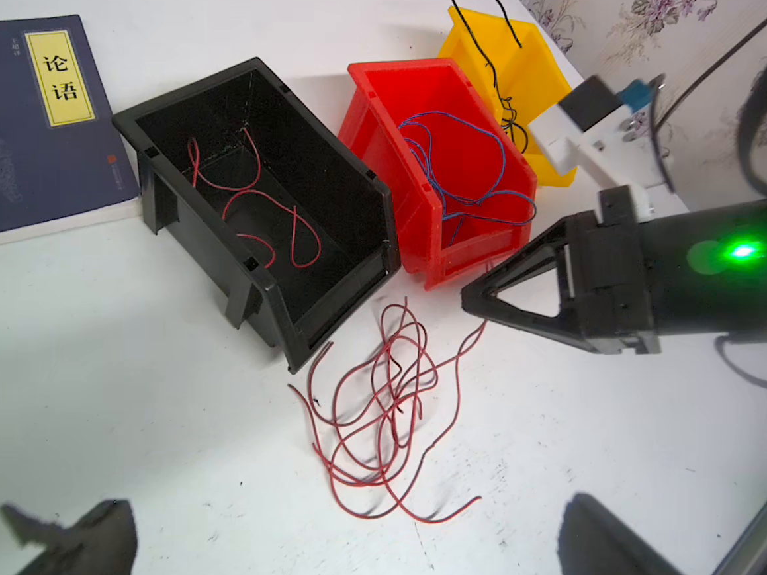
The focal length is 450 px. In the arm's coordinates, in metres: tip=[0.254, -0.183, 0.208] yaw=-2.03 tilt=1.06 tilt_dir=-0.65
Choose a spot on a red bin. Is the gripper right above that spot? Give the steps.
Red bin: pixel (416, 231)
Spot straight below the gripper: (234, 546)
Offset right in the image ≈ 0.109 m
Offset up in the image ≈ 0.201 m
Image right, in the arm's axes = (cos(yaw), sin(yaw)) = (cos(-2.03), sin(-2.03)) = (-0.443, -0.896)
Image up, in the arm's axes = (-sin(yaw), cos(yaw)) = (0.896, -0.443)
Move = offset right × image right + offset up × image up = 0.109 × (-0.443, -0.896) + 0.201 × (0.896, -0.443) = (0.132, -0.187) m
Goal = tip + move = (0.254, -0.183) + (0.132, -0.187) = (0.386, -0.370) m
Length of the move = √(0.132² + (-0.187)²) = 0.229 m
Lined up (within 0.02 m)? 0.229 ≥ 0.02, so no
